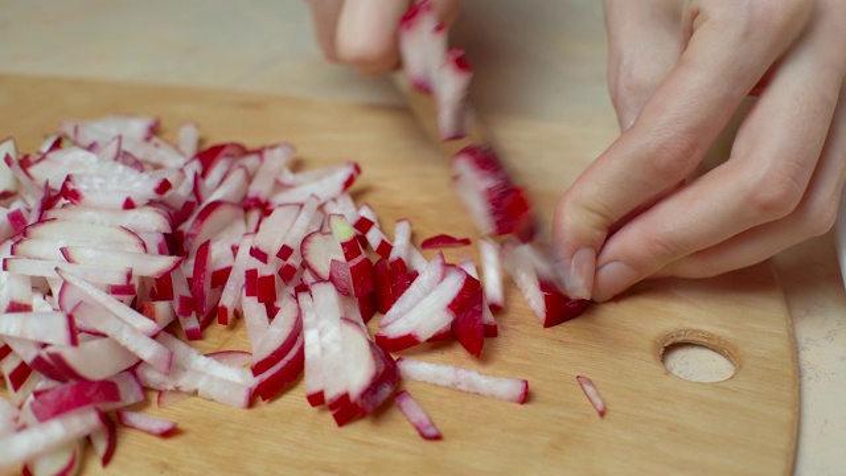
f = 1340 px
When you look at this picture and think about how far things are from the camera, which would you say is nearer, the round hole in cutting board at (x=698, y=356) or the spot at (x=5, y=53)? It looks like the round hole in cutting board at (x=698, y=356) is nearer.
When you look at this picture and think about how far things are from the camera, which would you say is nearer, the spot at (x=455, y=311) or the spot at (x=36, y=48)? It looks like the spot at (x=455, y=311) is nearer.
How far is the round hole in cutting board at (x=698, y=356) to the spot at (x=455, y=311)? Around 6.6 cm.
